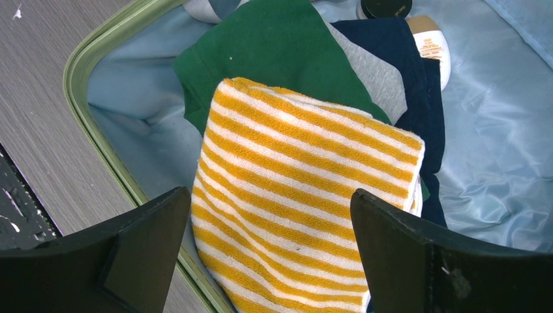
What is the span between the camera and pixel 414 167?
250mm

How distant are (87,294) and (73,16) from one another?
1.354 feet

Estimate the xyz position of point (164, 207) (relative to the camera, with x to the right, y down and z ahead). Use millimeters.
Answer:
(-45, 20, 117)

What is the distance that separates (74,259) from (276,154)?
173mm

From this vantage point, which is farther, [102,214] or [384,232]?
[102,214]

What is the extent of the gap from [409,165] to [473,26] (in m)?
0.219

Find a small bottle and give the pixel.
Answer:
(433, 49)

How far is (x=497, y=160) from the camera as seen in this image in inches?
14.11

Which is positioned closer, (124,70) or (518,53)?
(124,70)

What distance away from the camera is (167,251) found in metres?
0.121

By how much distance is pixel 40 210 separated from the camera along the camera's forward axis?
0.324 meters

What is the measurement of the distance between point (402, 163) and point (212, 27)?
211 mm

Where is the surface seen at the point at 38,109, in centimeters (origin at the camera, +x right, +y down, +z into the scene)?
(-28.4, -6.1, 33.7)

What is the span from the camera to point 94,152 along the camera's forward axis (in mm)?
335

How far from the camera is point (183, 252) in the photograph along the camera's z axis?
0.218 meters

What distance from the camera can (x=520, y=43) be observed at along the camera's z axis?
0.303 m

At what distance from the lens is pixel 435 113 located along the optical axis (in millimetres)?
318
